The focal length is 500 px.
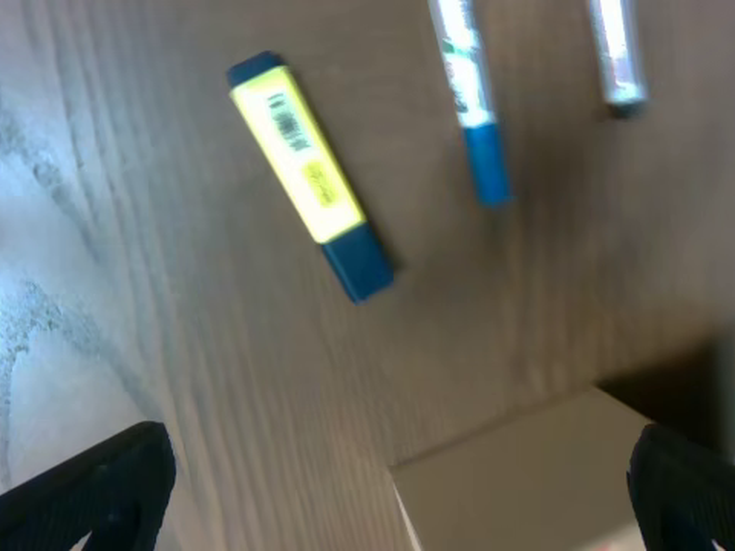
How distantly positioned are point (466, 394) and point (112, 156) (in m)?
0.209

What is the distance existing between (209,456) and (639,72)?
0.994 feet

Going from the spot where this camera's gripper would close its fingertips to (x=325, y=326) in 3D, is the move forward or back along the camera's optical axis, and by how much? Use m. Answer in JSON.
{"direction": "forward", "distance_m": 0.156}

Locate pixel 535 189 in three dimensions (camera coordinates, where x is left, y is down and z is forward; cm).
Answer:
(-9.0, -4.6, 26.0)

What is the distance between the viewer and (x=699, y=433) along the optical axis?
12.56 inches

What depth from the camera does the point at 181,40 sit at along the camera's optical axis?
215 mm

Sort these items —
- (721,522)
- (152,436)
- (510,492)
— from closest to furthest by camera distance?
(721,522), (152,436), (510,492)

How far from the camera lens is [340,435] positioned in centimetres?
26.4

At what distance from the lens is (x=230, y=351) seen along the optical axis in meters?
0.244

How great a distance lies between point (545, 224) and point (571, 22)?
104 mm

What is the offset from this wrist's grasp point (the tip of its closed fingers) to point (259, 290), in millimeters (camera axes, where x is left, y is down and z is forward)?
(56, -27, 146)

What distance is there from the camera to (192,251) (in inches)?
9.11

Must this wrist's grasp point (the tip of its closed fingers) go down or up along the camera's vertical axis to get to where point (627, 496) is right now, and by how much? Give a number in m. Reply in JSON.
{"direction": "down", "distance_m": 0.058}

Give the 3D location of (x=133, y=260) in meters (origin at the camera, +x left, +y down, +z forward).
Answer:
(0.103, -0.006, 0.227)

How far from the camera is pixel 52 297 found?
8.80 inches

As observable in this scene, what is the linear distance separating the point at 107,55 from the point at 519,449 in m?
0.265

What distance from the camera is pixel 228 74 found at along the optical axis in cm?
21.3

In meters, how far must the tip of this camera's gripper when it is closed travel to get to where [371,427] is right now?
0.179

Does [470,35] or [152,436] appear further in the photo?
[470,35]

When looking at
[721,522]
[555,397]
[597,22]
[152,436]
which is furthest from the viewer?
[555,397]

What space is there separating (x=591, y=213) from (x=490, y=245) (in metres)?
0.063

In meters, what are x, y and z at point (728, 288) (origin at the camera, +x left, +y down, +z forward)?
(-0.230, 0.008, 0.301)

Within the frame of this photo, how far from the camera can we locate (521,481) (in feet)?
0.749

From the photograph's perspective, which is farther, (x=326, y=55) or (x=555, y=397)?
(x=555, y=397)

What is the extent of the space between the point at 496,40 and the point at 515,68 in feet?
0.053

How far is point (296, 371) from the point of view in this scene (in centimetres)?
25.2
